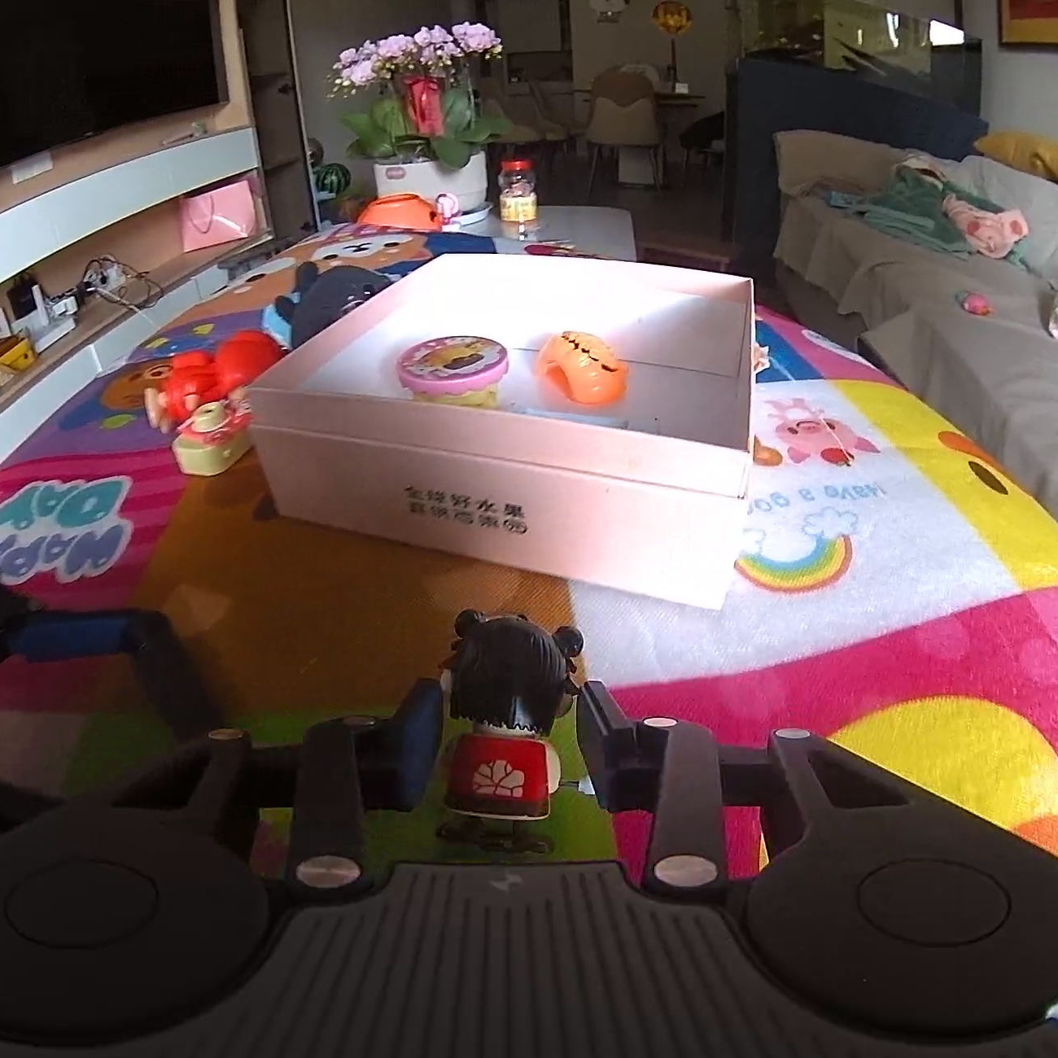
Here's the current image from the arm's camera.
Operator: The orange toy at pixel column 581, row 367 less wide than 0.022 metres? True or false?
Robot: false
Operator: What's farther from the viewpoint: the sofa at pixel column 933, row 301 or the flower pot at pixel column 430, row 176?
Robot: the flower pot
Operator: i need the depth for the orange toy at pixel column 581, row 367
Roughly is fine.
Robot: 32 centimetres
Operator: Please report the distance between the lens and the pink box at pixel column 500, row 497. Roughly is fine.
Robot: 21 centimetres
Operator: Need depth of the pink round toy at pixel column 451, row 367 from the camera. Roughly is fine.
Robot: 28 centimetres
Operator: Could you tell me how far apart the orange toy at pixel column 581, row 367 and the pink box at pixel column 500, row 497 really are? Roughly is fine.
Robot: 14 centimetres
